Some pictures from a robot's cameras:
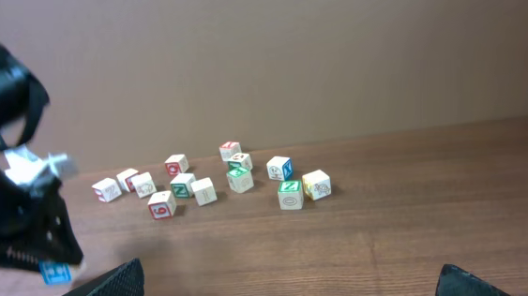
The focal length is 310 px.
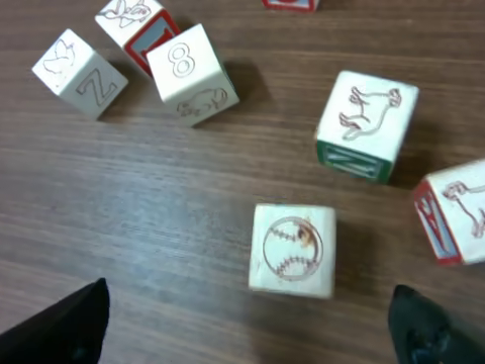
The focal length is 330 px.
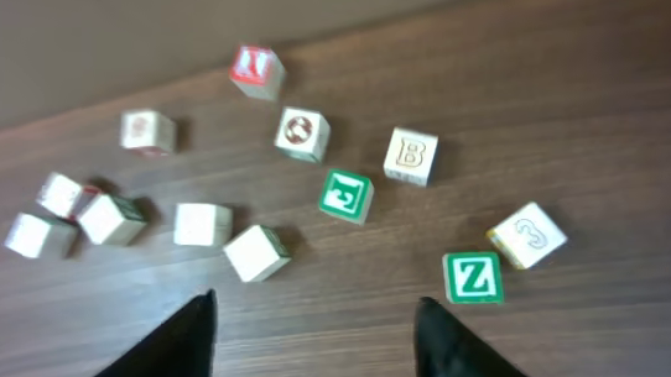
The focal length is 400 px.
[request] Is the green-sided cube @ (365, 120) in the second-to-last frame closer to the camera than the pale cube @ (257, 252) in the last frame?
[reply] yes
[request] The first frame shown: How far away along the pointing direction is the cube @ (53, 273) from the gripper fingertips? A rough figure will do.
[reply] 18 cm
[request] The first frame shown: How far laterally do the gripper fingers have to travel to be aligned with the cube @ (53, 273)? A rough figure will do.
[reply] 27 cm left
